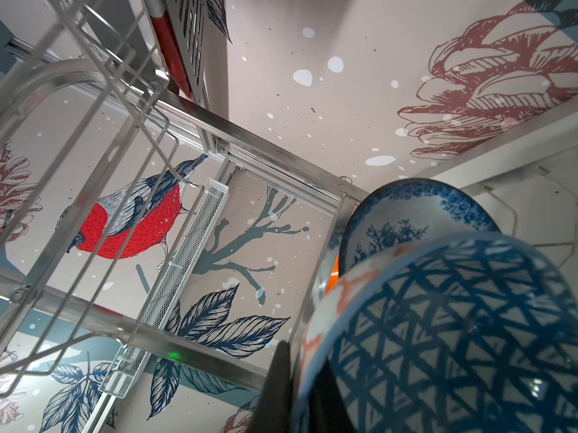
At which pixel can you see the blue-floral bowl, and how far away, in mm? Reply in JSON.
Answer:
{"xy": [415, 217], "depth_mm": 191}

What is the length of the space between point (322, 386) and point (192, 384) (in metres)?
0.684

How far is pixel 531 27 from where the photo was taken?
0.202 m

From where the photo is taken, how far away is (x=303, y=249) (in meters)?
0.708

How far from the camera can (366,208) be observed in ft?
0.545

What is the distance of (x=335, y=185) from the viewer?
21.6cm

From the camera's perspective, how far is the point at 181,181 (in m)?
0.680

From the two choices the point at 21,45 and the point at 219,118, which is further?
the point at 21,45

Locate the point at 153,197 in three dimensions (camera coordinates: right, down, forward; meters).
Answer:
(-0.358, -0.049, 0.662)

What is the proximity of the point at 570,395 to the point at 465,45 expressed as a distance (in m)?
0.280

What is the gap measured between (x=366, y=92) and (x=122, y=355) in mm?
693

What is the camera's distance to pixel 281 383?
0.235 ft

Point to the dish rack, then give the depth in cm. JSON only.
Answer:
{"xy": [175, 354], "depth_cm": 17.1}

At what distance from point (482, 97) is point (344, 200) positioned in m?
0.219

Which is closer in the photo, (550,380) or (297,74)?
(550,380)

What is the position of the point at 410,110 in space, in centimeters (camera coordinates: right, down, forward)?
(17.2, -14.1, 33.5)

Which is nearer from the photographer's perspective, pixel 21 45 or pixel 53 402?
pixel 53 402

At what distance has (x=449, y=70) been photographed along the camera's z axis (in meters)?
0.265

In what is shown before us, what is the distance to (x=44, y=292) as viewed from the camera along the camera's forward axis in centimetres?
16.7

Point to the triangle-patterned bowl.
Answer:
(460, 338)
